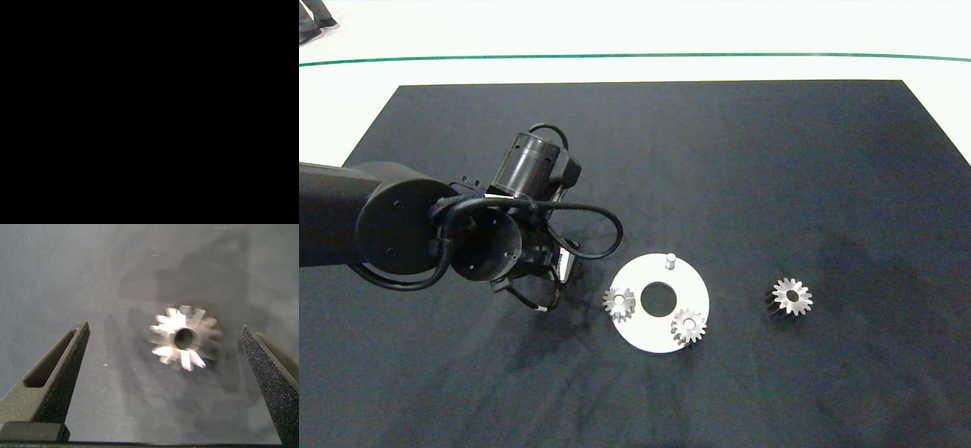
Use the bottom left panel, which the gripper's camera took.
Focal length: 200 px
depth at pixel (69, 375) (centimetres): 9.2
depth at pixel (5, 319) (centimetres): 18.1
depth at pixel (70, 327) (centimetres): 17.0
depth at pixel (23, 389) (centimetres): 7.4
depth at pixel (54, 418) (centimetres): 7.8
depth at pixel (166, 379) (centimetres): 16.6
